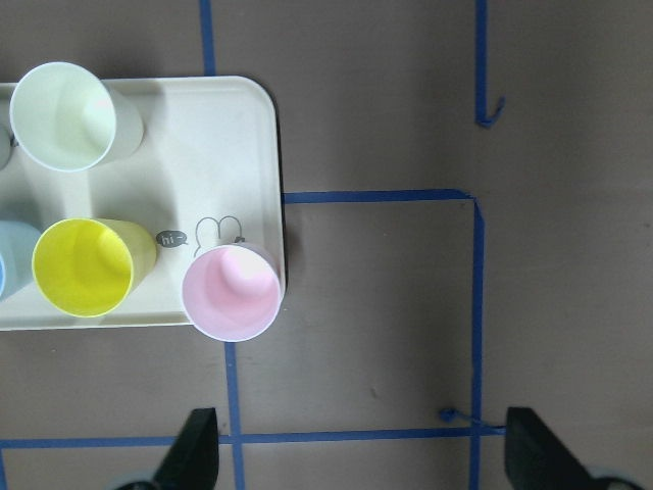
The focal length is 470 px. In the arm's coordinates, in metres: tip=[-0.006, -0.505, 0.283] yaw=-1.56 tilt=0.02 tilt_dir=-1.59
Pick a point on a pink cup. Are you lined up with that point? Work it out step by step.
Pink cup: at (232, 293)
Spot straight below the gripper: (338, 273)
Gap right in the image ≈ -0.099 m
Gap up in the image ≈ -0.015 m
Image right, in the arm's axes = (cos(yaw), sin(yaw)) = (cos(-1.56), sin(-1.56)) = (0.011, -1.000)
Image up, in the arm's axes = (-sin(yaw), cos(yaw)) = (1.000, 0.011)
Move = gap right × image right + gap up × image up = -0.099 × (0.011, -1.000) + (-0.015) × (1.000, 0.011) = (-0.016, 0.099) m
Target = tip + move = (-0.006, -0.505) + (-0.016, 0.099) = (-0.022, -0.406) m
Distance to move = √((-0.016)² + 0.099²) = 0.100 m
Lined up (within 0.02 m)? 0.100 ≥ 0.02, so no
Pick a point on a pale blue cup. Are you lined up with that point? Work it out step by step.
Pale blue cup: at (18, 237)
Spot straight below the gripper: (338, 273)
Gap right in the image ≈ -0.266 m
Gap up in the image ≈ 0.046 m
Image right, in the arm's axes = (cos(yaw), sin(yaw)) = (cos(-1.56), sin(-1.56)) = (0.011, -1.000)
Image up, in the arm's axes = (-sin(yaw), cos(yaw)) = (1.000, 0.011)
Move = gap right × image right + gap up × image up = -0.266 × (0.011, -1.000) + 0.046 × (1.000, 0.011) = (0.043, 0.267) m
Target = tip + move = (-0.006, -0.505) + (0.043, 0.267) = (0.037, -0.238) m
Distance to move = √(0.043² + 0.267²) = 0.270 m
Lined up (within 0.02 m)? 0.270 ≥ 0.02, so no
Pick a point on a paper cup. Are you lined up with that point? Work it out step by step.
Paper cup: at (89, 262)
Spot straight below the gripper: (338, 273)
Gap right in the image ≈ -0.219 m
Gap up in the image ≈ 0.020 m
Image right, in the arm's axes = (cos(yaw), sin(yaw)) = (cos(-1.56), sin(-1.56)) = (0.011, -1.000)
Image up, in the arm's axes = (-sin(yaw), cos(yaw)) = (1.000, 0.011)
Move = gap right × image right + gap up × image up = -0.219 × (0.011, -1.000) + 0.020 × (1.000, 0.011) = (0.018, 0.219) m
Target = tip + move = (-0.006, -0.505) + (0.018, 0.219) = (0.012, -0.286) m
Distance to move = √(0.018² + 0.219²) = 0.220 m
Lined up (within 0.02 m)? 0.220 ≥ 0.02, so no
